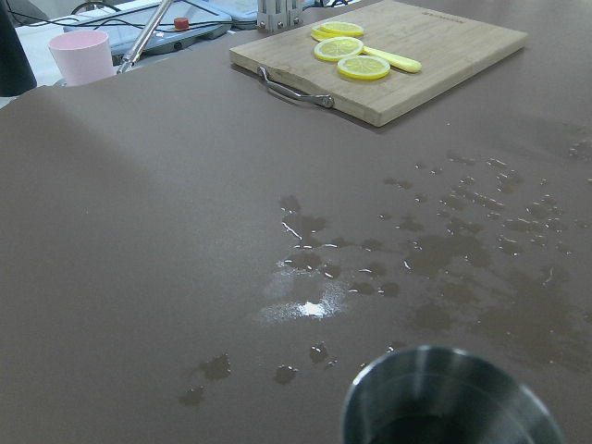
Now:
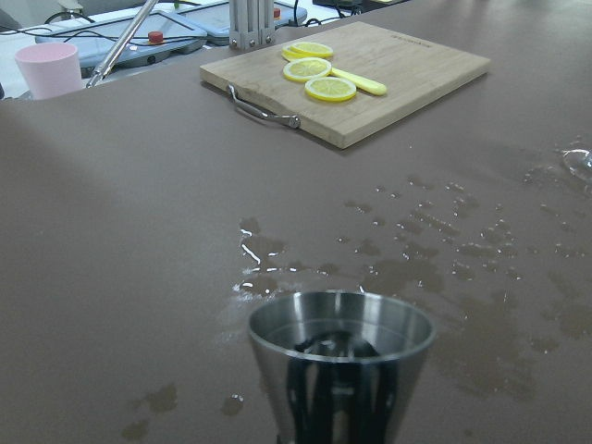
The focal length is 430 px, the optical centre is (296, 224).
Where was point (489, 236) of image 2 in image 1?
[536, 211]
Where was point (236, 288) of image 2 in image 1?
[280, 263]
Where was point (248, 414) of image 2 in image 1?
[300, 385]
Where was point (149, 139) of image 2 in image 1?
[184, 121]
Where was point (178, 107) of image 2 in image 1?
[210, 90]
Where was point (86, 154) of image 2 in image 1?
[124, 137]
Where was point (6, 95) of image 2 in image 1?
[40, 84]
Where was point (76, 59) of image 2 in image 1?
[107, 46]
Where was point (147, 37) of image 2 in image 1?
[173, 23]
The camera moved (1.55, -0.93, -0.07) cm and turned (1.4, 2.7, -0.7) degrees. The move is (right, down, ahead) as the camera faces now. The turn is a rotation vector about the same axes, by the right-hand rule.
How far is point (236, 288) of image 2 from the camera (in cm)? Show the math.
Match in image 1: (280, 263)
Lens distortion: small
Without the rotation = (280, 263) rotated by (-1.4, -2.7, 0.7) degrees = (259, 273)
Shift in x = 259 - 236 = 23 px
Pixels from centre = 259 - 296 = -37 px
Depth = (focal length × move right - pixels from centre × move ahead) / shift = (430 × 1.55 - (-37) × (-0.07)) / 23 = (666.5 - 2.59) / 23 = 663.91 / 23 = 28.9 cm
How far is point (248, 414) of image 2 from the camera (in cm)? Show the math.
Match in image 1: (300, 385)
Lens distortion: small
Without the rotation = (300, 385) rotated by (-1.4, -2.7, 0.7) degrees = (278, 397)
Shift in x = 278 - 248 = 30 px
Pixels from centre = 278 - 296 = -18 px
Depth = (focal length × move right - pixels from centre × move ahead) / shift = (430 × 1.55 - (-18) × (-0.07)) / 30 = (666.5 - 1.26) / 30 = 665.24 / 30 = 22.2 cm
